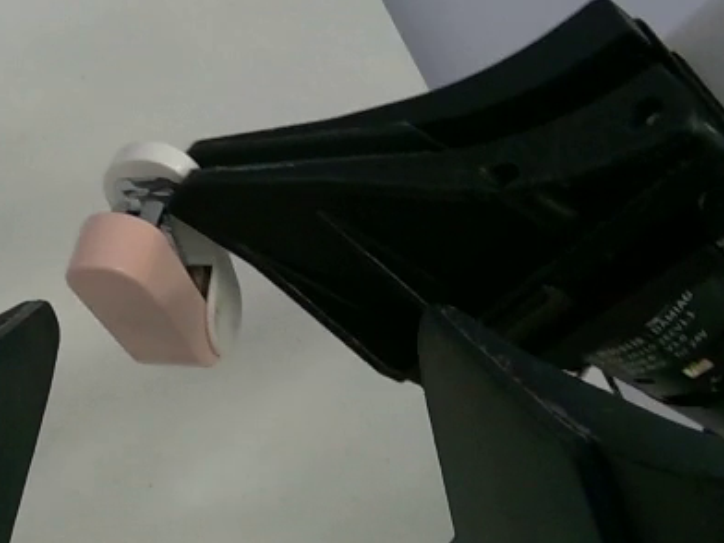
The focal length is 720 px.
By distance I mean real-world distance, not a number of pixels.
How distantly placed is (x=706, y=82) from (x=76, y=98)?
452 millimetres

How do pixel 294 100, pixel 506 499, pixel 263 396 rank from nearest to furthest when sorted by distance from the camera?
pixel 506 499, pixel 263 396, pixel 294 100

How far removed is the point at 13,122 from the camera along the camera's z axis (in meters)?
0.466

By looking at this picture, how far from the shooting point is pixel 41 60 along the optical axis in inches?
19.61

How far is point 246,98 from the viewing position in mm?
649

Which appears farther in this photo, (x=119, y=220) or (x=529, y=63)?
(x=529, y=63)

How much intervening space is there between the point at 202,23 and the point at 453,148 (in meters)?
0.519

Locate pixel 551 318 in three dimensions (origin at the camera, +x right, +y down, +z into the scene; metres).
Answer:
(0.046, 0.011, 0.187)

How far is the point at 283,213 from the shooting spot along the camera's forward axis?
0.178 meters

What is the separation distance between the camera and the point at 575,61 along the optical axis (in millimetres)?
181

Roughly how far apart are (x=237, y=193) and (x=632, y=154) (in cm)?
8.8

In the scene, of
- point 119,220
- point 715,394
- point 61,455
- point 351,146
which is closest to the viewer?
point 119,220

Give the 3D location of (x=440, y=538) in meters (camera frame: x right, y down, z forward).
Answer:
(0.065, 0.230, 0.648)

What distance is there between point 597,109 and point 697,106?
0.065 ft

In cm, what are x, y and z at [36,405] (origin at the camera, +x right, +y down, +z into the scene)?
(-6.3, 2.6, 13.3)

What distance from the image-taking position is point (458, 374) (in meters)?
0.124

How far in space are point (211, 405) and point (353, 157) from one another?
1.198 feet

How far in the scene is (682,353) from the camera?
201mm

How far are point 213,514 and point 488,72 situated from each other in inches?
15.31

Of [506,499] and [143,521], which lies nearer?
[506,499]

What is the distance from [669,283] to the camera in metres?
0.176

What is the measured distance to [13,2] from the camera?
494 mm

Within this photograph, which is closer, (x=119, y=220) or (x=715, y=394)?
(x=119, y=220)
